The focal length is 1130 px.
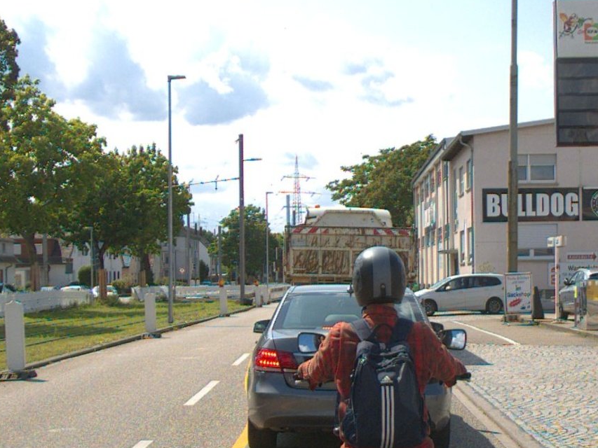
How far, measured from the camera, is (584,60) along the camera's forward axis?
25.3 m

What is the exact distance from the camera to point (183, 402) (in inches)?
561

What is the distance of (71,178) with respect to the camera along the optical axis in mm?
59022

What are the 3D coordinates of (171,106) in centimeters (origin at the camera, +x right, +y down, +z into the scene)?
(-465, -409, 4226)

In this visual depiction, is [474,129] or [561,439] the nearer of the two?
[561,439]

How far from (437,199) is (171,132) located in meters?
28.9

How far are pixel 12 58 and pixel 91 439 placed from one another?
33.3 meters

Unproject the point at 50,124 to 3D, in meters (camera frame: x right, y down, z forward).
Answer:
(-12.52, -4.79, 58.64)

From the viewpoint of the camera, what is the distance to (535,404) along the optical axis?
530 inches

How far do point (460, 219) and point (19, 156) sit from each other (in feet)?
70.5

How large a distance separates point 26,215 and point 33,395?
41413 mm

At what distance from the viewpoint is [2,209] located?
54.9 m

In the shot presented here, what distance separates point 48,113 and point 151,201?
680 inches

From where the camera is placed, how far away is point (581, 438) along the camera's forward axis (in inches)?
415

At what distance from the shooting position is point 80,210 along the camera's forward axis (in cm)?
7241

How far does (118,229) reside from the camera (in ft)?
244

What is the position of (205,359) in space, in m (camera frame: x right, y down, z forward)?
(-1.78, 2.46, 21.63)

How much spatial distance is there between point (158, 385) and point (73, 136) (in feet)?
143

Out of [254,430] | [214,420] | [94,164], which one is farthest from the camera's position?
[94,164]

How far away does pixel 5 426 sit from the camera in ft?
40.8

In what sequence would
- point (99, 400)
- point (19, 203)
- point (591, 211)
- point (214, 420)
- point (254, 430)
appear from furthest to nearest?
point (19, 203)
point (591, 211)
point (99, 400)
point (214, 420)
point (254, 430)

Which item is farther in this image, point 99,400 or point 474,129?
point 474,129
